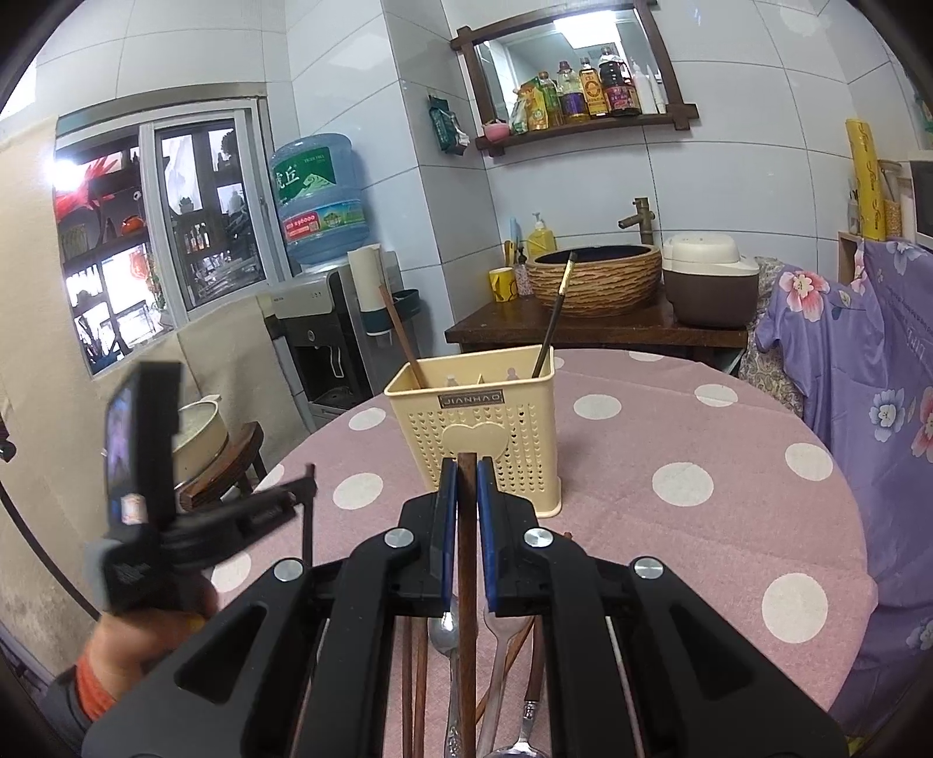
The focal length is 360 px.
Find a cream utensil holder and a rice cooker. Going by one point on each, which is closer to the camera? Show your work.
Cream utensil holder: at (484, 403), depth ~ 28.3 cm
Rice cooker: at (711, 285), depth ~ 57.7 cm
Comparison: 28.3 < 57.7
Closer: cream utensil holder
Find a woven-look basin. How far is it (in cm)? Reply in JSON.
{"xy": [613, 280], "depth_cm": 75.7}
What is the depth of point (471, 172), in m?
1.092
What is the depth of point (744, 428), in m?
0.351
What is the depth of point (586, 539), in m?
0.292
